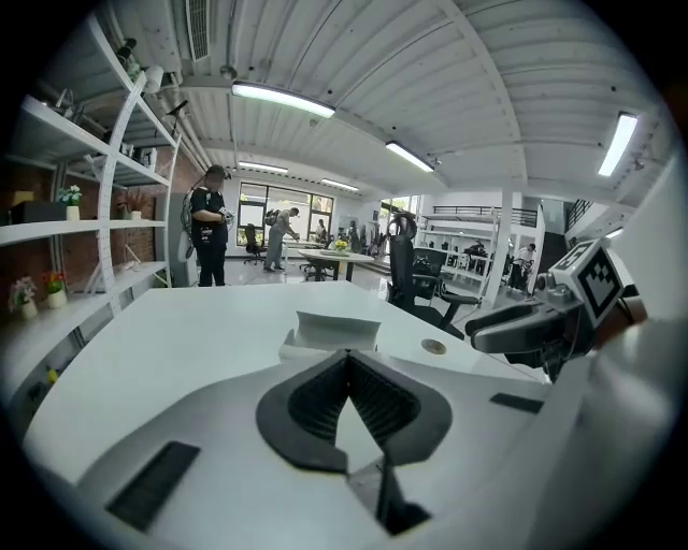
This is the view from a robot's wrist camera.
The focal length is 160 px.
<question>Depth estimate for the spot at [235, 242], please. Answer in m. Digits only.</question>
<answer>4.69</answer>
<question>How far into the scene is the spot at [342, 334], counting from the camera (m)? Digits only.</question>
<answer>0.30</answer>
<question>Give me the depth of the spot at [474, 157]. Answer in m. Digits only.</question>
<answer>2.16</answer>
<question>How far is the spot at [280, 197] from me, looking through this camera (m)? Digits only.</question>
<answer>5.14</answer>
<question>Distance to the spot at [307, 228] exceeds distance to the spot at [237, 188] by how much (m)? Digits only.</question>
<answer>1.49</answer>
<question>Measure how far the spot at [237, 188] and the spot at [492, 301] are from each other. Answer in m. Digits only.</question>
<answer>7.68</answer>
<question>From this vantage point, how far off is the spot at [492, 301] (m)? Digits only.</question>
<answer>2.83</answer>
